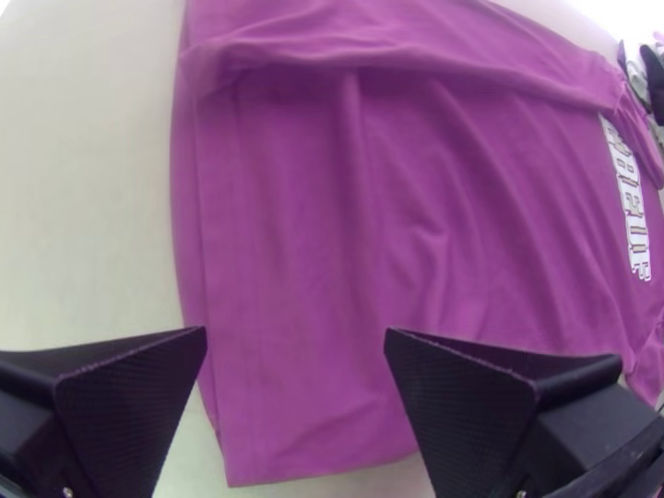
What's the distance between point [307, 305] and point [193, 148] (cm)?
9.9 cm
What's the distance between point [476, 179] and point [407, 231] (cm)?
6.3 cm
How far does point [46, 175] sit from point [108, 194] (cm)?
5.1 cm
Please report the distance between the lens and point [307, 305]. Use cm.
15.1 cm
